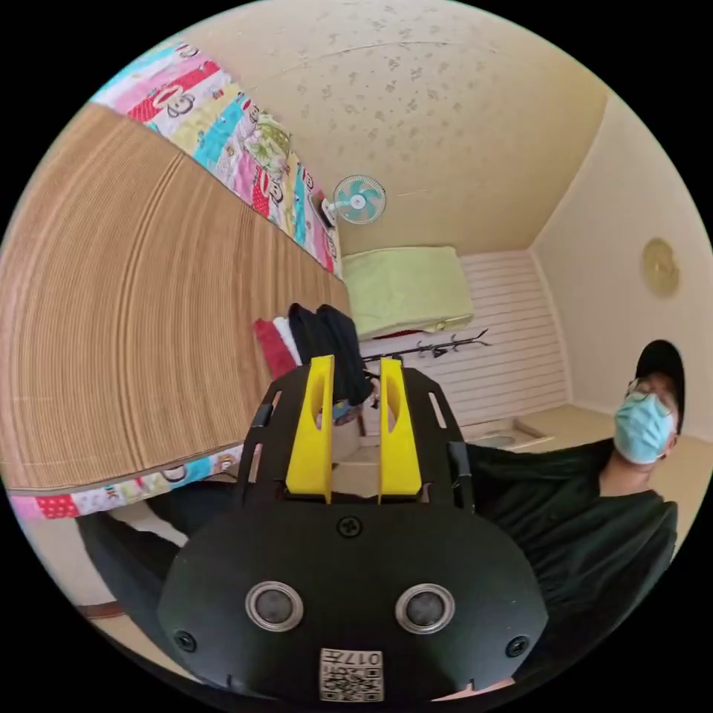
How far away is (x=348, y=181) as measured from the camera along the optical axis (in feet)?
3.404

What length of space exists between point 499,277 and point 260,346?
273.4 cm

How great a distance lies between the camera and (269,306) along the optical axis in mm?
646

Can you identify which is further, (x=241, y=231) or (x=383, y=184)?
(x=383, y=184)

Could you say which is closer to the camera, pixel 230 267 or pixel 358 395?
pixel 230 267

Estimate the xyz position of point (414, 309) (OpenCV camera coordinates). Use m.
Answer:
(0.560, -0.563, 2.096)

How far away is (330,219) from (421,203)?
2.750ft

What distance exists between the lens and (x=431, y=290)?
2073 millimetres

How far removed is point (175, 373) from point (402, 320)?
2013 mm

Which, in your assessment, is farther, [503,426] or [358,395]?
[503,426]

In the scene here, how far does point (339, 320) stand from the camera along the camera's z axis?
701 millimetres

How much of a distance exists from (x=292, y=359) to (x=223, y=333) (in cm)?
23.0

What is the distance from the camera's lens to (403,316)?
2.108 m

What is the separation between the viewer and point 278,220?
0.742 m

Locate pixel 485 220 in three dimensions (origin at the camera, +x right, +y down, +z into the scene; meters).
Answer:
(1.256, -1.438, 1.599)

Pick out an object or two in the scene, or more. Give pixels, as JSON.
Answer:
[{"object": "person", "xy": [594, 506]}]

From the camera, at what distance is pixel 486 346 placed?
220.5cm

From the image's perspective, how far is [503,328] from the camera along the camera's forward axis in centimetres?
214.2
